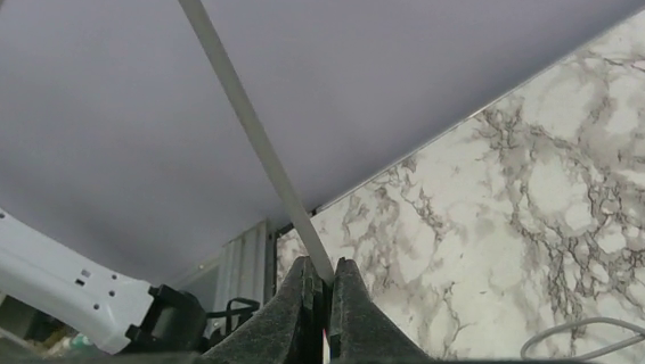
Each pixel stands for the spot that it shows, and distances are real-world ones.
Query: Kindly provide the distance between the spot at pixel <193, 228> and the spot at pixel <116, 208>.
Result: Roughly 11.6 cm.
Query: The spot at pixel <248, 46> — depth?
Result: It's 65.0 cm away.
Query: From the spot at pixel <409, 52>, how far is the spot at pixel <124, 158>?
Result: Approximately 42.9 cm.
Query: How far off is the spot at pixel <409, 52> from whoever took this picture?
Result: Maybe 66.7 cm.
Query: Looking at this photo, is the spot at pixel <193, 228> farther from the camera than the spot at pixel <565, 87>? Yes or no?
Result: Yes.
Query: depth of the spot at pixel <124, 158>
Result: Depth: 72.6 cm.
